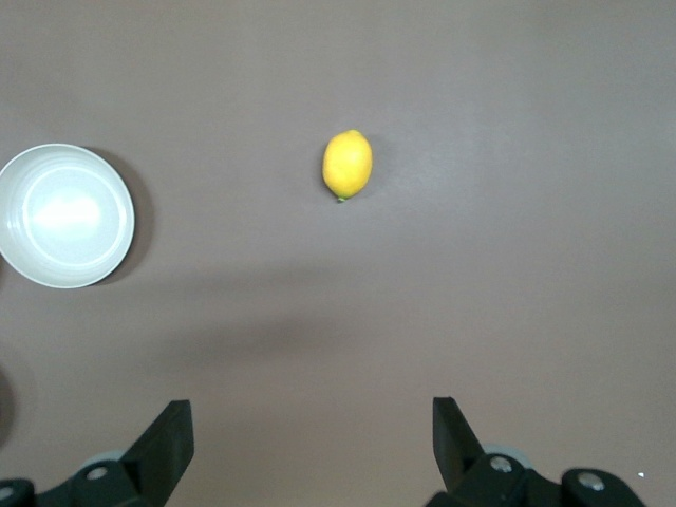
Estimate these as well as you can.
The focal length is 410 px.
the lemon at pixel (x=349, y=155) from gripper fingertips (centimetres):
40
